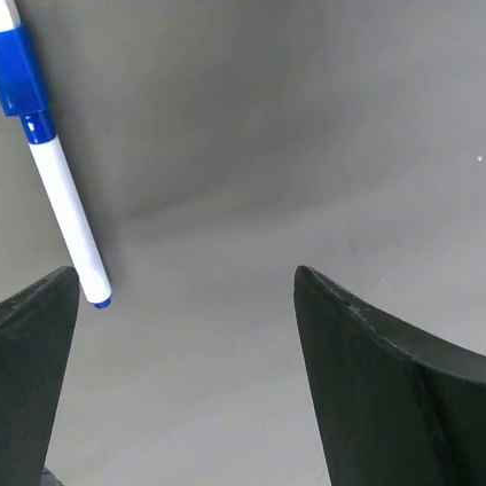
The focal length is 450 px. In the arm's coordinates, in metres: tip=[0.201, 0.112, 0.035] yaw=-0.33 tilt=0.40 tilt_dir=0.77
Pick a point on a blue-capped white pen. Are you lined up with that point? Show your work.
Blue-capped white pen: at (5, 44)
Going straight down, the gripper lands at: (171, 234)
Gap right in the picture ≈ -0.045 m
Gap up in the picture ≈ 0.071 m
Picture right, in the arm's axes = (cos(yaw), sin(yaw)) = (cos(-0.33), sin(-0.33)) = (0.946, -0.324)
Picture up, in the arm's axes = (-sin(yaw), cos(yaw)) = (0.324, 0.946)
Move = gap right × picture right + gap up × picture up = -0.045 × (0.946, -0.324) + 0.071 × (0.324, 0.946) = (-0.020, 0.082) m
Goal = tip + move = (0.201, 0.112) + (-0.020, 0.082) = (0.181, 0.194) m
Distance to move = √((-0.020)² + 0.082²) = 0.084 m
Lined up (within 0.02 m)? 0.084 ≥ 0.02, so no
